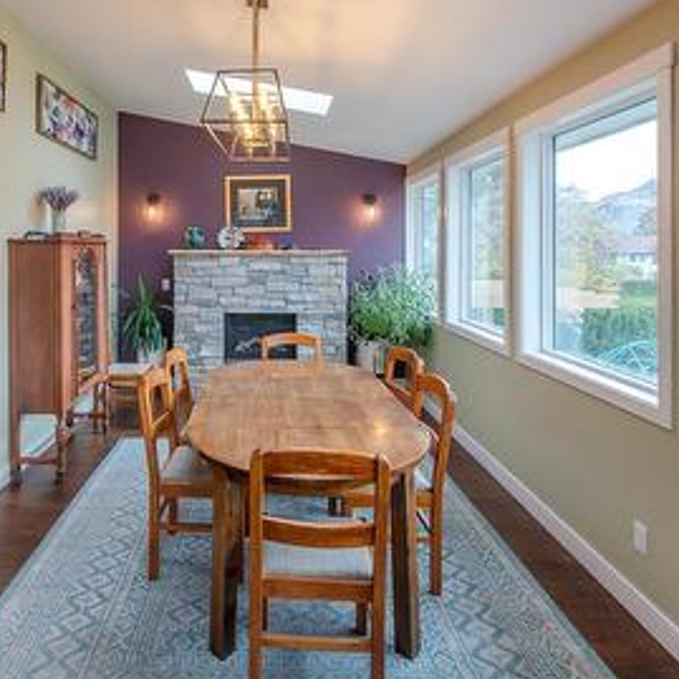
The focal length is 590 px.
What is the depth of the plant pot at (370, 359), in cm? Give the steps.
Opposite edges: (373, 340), (373, 374)
Actual size ≈ 34.8 cm
Size in the image = 374 − 340 = 34 px
Depth = focal length × actual size ÷ size in the image = 590 × 34.8 ÷ 34 = 603.9 cm
